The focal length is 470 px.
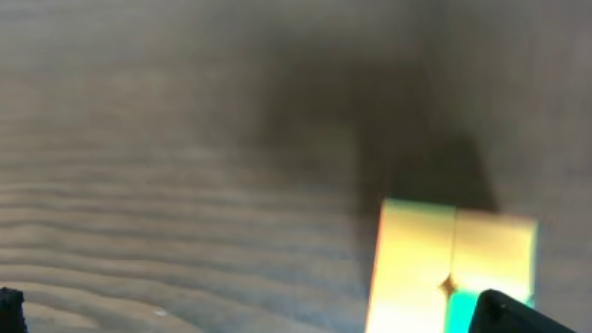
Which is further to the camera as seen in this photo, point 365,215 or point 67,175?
point 67,175

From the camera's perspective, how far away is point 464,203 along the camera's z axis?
0.215 meters

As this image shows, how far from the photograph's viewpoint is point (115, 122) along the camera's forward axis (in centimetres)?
25.6

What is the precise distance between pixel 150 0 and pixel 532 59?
0.667ft

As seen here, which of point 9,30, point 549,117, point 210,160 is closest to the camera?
point 549,117

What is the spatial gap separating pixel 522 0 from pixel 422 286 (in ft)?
0.480

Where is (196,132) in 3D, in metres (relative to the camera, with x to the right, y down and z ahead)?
(-0.054, -0.018, 0.245)

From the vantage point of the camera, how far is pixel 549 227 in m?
0.208

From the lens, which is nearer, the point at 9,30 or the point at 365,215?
the point at 365,215

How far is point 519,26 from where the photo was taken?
22.4 cm

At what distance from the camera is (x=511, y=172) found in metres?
0.214

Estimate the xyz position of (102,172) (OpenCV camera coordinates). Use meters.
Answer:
(-0.110, 0.003, 0.252)

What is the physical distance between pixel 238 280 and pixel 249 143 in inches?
2.71

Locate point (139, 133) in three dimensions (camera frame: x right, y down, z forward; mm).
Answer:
(-88, -18, 251)

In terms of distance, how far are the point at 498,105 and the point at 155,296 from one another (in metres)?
0.189

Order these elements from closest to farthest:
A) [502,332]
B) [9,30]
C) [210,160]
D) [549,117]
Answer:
[502,332] < [549,117] < [210,160] < [9,30]

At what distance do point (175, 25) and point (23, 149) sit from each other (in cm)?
12.0

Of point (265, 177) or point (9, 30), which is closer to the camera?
point (265, 177)

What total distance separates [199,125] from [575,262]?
0.181 metres

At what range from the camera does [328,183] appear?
0.228 meters

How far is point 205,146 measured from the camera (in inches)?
9.55

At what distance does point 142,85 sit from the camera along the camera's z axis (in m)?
0.256

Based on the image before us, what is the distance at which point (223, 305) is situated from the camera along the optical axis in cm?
22.7
